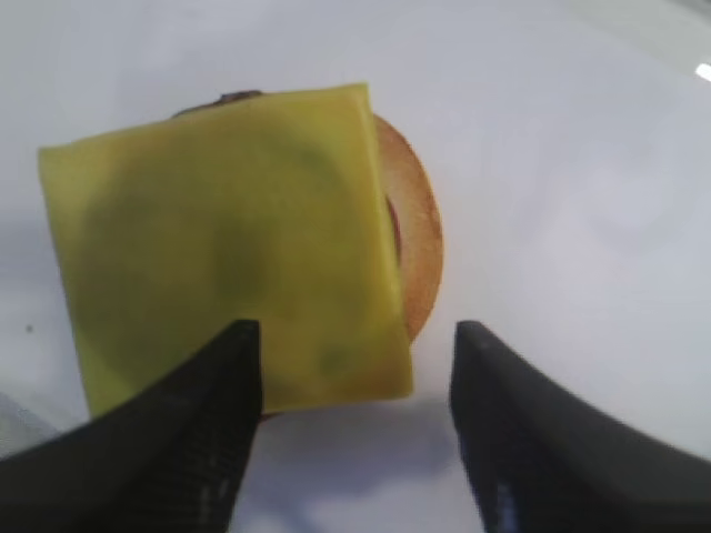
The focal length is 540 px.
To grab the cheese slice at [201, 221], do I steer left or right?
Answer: Left, judging by the image.
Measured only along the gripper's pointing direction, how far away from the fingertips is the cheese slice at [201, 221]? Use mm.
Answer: 30 millimetres forward.
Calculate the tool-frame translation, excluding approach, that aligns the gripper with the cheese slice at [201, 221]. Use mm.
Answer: Shift 40 millimetres left and 23 millimetres up.
